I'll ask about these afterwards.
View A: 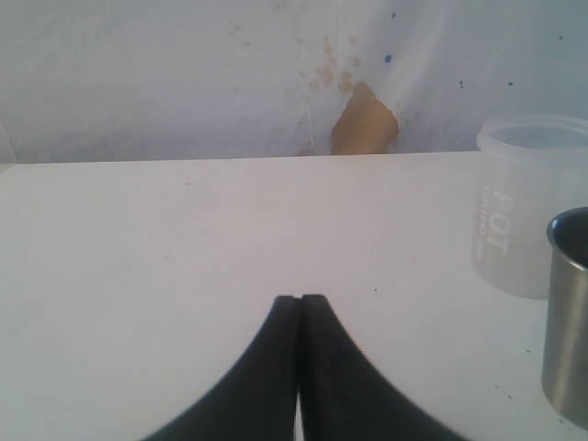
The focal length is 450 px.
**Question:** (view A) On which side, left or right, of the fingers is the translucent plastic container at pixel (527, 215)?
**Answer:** right

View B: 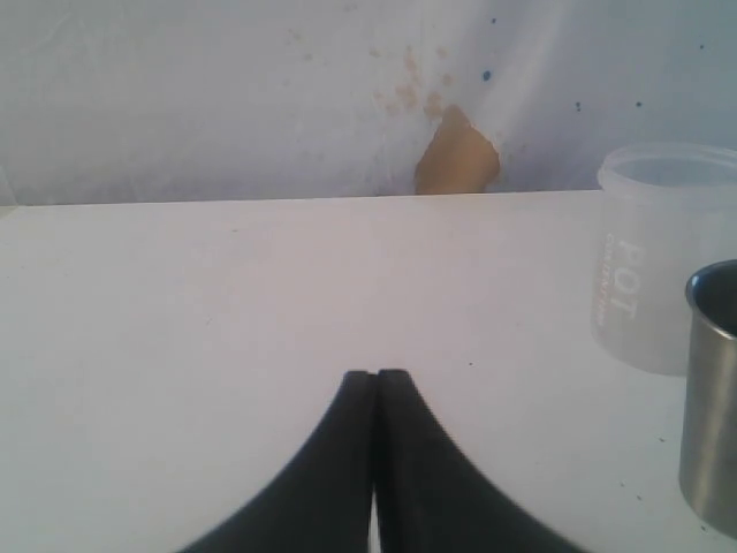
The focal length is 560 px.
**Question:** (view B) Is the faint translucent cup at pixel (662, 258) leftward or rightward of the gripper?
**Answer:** right

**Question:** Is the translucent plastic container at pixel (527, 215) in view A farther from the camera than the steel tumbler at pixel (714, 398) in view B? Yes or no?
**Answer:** yes

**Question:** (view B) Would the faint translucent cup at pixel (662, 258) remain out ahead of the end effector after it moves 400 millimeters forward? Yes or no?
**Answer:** no

